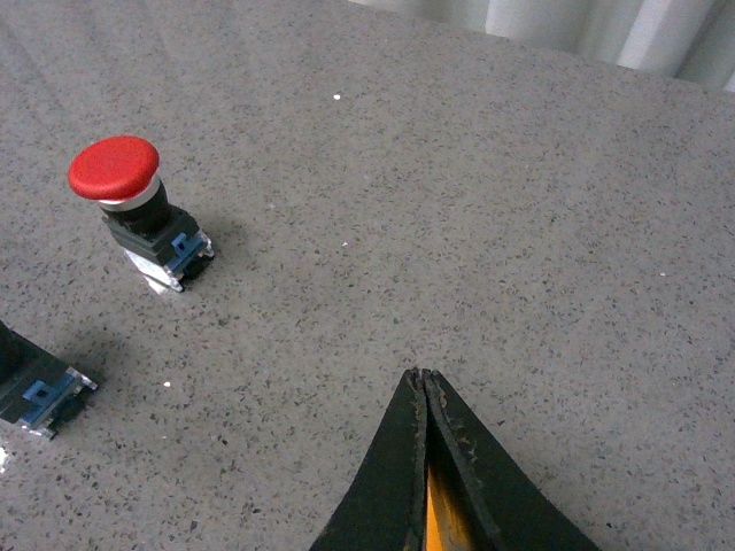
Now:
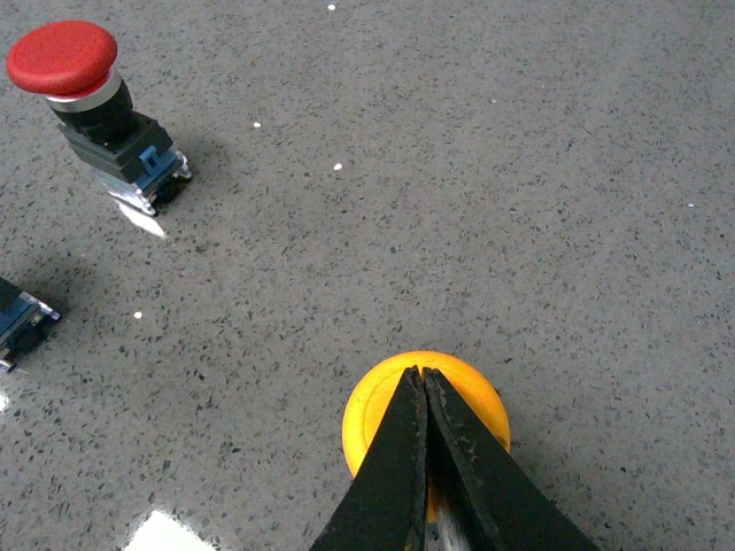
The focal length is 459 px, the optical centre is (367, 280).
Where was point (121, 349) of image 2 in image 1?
[152, 416]
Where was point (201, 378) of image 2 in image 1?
[224, 443]
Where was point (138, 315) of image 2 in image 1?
[167, 384]
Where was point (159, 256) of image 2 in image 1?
[185, 329]
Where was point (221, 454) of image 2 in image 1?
[243, 514]
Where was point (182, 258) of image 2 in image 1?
[206, 331]
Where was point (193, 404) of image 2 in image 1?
[217, 468]
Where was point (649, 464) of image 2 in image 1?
[632, 519]
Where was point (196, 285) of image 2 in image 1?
[219, 355]
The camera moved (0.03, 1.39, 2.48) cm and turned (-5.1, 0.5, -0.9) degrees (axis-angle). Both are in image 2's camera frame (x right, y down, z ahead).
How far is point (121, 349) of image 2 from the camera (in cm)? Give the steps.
In image 1: (152, 416)
Lens distortion: small
Without the rotation = (152, 416) rotated by (5.1, -0.5, 0.9) degrees = (150, 370)
Shift in x = 150 − 121 = 29 px
Pixels from centre = 150 − 367 = -217 px
Depth = (focal length × move right − pixels from centre × move ahead) ÷ shift = (459 × 0.03 − (-217) × 2.48) ÷ 29 = (13.77 − (-538.16)) ÷ 29 = 551.93 ÷ 29 = 19.0 cm
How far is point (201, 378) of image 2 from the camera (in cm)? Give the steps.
In image 1: (224, 443)
Lens distortion: small
Without the rotation = (224, 443) rotated by (5.1, -0.5, 0.9) degrees = (221, 396)
Shift in x = 221 − 201 = 20 px
Pixels from centre = 221 − 367 = -146 px
Depth = (focal length × move right − pixels from centre × move ahead) ÷ shift = (459 × 0.03 − (-146) × 2.48) ÷ 20 = (13.77 − (-362.08)) ÷ 20 = 375.85 ÷ 20 = 18.8 cm
